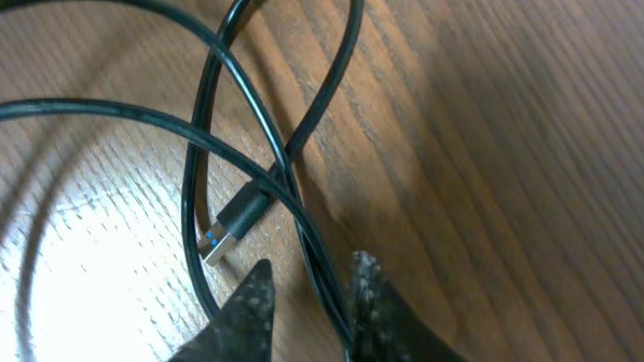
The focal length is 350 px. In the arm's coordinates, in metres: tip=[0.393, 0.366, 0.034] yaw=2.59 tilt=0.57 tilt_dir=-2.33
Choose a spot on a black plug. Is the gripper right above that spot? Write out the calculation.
Black plug: at (230, 230)
Where the gripper would land: (291, 271)
Offset right in the image ≈ -0.022 m
Offset up in the image ≈ 0.016 m
Image right, in the arm's axes = (cos(yaw), sin(yaw)) = (cos(2.59), sin(2.59)) = (-0.852, 0.524)
Image up, in the arm's axes = (-sin(yaw), cos(yaw)) = (-0.524, -0.852)
Move = offset right * image right + offset up * image up = -0.022 * (-0.852, 0.524) + 0.016 * (-0.524, -0.852) = (0.010, -0.025) m
New position = tip + move = (0.393, 0.366) + (0.010, -0.025) = (0.403, 0.341) m
Length of the move = sqrt(0.010^2 + (-0.025)^2) = 0.027 m
Lined up (within 0.02 m)? 0.027 >= 0.02, so no
